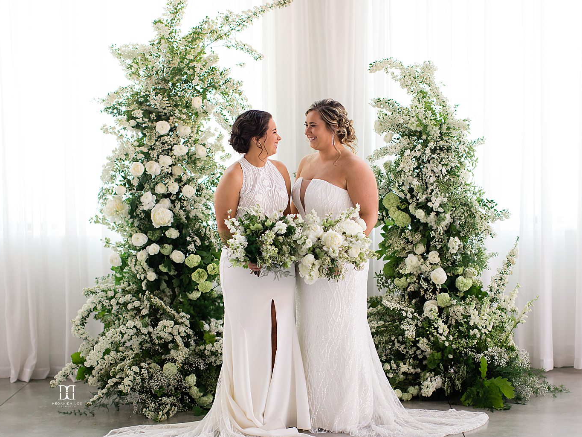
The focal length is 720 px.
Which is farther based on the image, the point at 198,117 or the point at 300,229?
the point at 198,117

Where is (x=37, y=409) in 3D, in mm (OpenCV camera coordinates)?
(-1556, 1176, 4488)

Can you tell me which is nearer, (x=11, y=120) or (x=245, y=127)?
(x=245, y=127)

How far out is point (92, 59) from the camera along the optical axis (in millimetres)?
5206

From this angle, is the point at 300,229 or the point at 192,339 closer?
the point at 300,229

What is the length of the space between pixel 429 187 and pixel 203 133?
142 cm

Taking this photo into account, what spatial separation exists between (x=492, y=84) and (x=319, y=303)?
2240mm

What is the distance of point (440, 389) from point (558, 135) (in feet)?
6.70

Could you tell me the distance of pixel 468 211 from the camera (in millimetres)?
4441

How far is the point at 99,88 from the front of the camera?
17.1 ft

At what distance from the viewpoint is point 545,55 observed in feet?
16.4

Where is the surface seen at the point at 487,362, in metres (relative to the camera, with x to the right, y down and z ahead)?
(1.21, 0.88, 4.34)

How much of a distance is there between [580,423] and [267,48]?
3212mm

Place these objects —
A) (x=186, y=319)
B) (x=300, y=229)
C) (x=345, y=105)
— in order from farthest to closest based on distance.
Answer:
(x=345, y=105)
(x=186, y=319)
(x=300, y=229)

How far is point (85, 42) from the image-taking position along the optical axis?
17.1ft

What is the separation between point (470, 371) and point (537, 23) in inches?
97.6

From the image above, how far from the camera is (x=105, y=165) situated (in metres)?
4.44

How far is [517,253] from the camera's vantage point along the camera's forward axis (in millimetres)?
5010

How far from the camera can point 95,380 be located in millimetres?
4432

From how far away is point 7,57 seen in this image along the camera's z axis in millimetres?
5177

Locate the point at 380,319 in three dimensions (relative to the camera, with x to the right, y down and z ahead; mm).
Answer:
(584, 661, 4649)

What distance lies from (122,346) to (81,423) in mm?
495

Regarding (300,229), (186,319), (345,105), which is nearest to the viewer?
(300,229)
